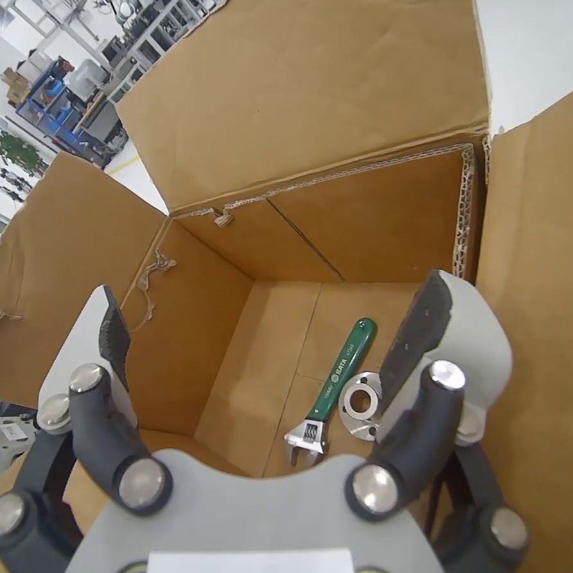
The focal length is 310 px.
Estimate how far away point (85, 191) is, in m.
0.294
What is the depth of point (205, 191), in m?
0.279
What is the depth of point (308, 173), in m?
0.205
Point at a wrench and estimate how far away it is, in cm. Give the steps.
Position in the image: (340, 376)
Edges: (293, 464), (377, 330)
Span in pixels = √((377 - 293)² + (464 - 330)²) = 158 px
True span ≈ 14.8 cm
Distance = focal length · true span / span in pixels = 310 · 14.8 / 158 = 29.0 cm
